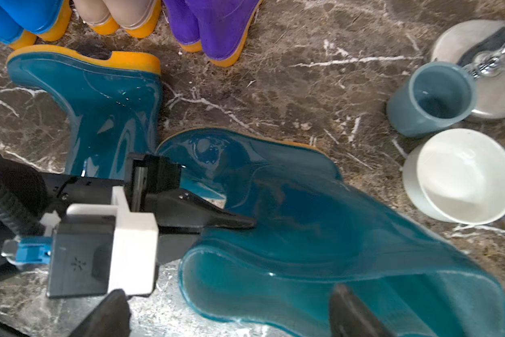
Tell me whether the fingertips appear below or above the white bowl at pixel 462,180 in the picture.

Below

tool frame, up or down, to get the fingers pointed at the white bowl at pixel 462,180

down

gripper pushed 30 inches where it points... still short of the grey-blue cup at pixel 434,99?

No

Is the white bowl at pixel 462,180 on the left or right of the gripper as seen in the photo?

right

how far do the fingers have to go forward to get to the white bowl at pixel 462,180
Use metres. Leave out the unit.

0.246

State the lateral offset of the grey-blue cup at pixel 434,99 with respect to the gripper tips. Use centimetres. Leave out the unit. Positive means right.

+28.2

